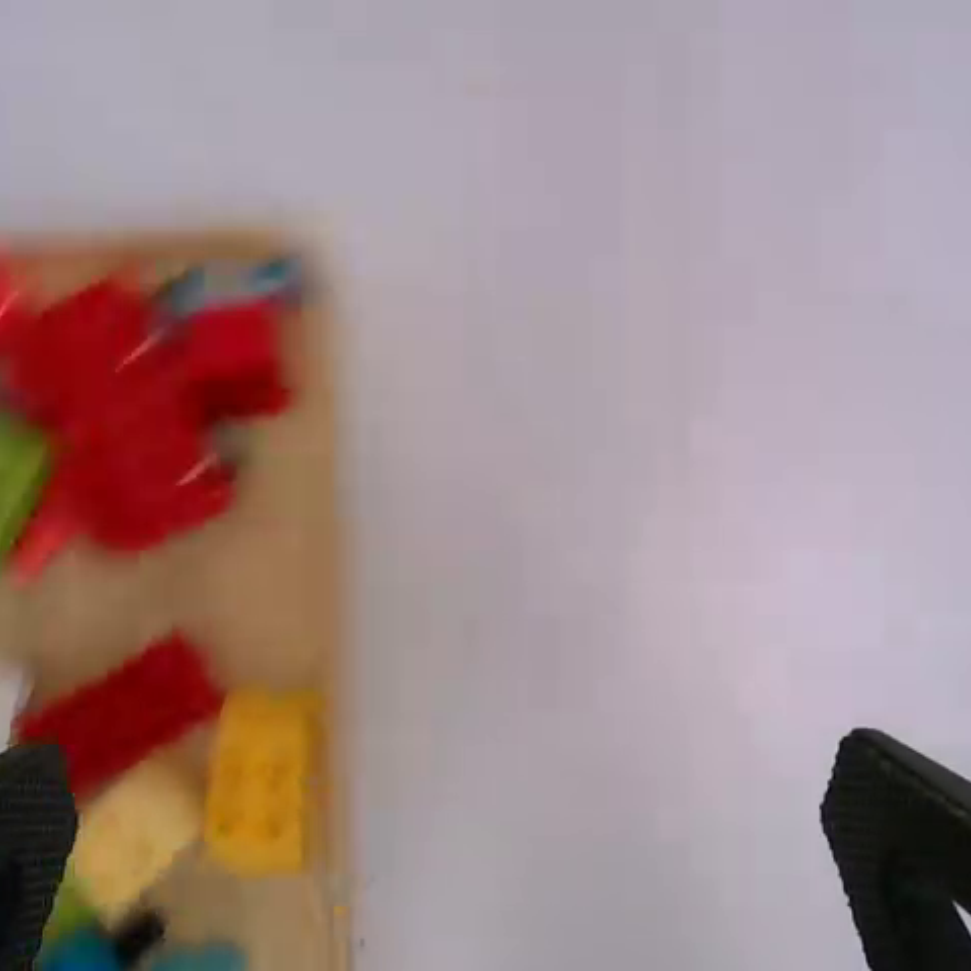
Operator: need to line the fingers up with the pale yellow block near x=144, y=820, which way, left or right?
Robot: Left
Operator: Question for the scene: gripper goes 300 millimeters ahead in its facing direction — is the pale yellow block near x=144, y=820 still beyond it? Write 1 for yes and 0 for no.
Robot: 0
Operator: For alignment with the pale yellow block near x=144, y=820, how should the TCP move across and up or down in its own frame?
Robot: 105 millimeters to the left, then 147 millimeters down
